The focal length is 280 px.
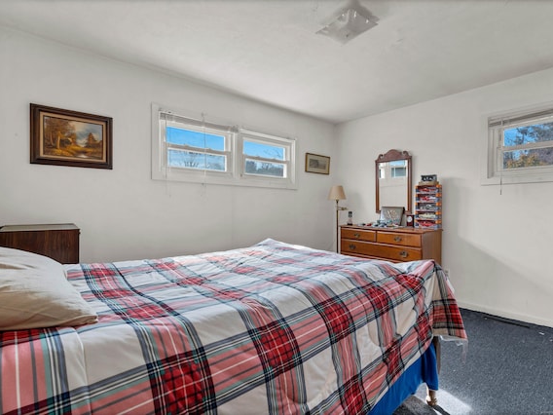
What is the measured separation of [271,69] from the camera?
107 inches

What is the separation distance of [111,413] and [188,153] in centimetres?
268

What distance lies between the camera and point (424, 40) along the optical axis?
89.7 inches

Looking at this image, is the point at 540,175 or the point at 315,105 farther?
the point at 315,105

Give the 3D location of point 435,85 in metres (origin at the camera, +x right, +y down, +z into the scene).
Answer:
(1.73, -1.34, 3.17)

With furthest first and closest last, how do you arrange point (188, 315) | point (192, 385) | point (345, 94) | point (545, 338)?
point (345, 94)
point (545, 338)
point (188, 315)
point (192, 385)

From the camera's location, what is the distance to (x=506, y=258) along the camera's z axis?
123 inches

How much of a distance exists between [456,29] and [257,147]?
2.28 meters

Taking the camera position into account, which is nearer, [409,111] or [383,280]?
[383,280]

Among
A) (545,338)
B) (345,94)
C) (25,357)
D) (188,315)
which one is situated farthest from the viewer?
(345,94)

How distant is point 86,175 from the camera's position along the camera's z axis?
7.71 ft

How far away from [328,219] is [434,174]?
1.62 meters

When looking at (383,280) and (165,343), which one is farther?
(383,280)

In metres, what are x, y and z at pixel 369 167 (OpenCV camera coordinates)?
(1.36, -0.60, 4.22)

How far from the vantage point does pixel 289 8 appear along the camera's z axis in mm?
1865

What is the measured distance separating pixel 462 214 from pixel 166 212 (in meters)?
3.34

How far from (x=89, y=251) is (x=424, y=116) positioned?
13.3 feet

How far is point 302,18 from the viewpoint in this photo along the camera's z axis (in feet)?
6.50

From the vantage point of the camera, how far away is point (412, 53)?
2.47 meters

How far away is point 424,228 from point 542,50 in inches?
75.3

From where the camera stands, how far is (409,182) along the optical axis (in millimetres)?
3793

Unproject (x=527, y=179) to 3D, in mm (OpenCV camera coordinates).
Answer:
(2545, -284, 2999)

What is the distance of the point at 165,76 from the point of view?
2801mm
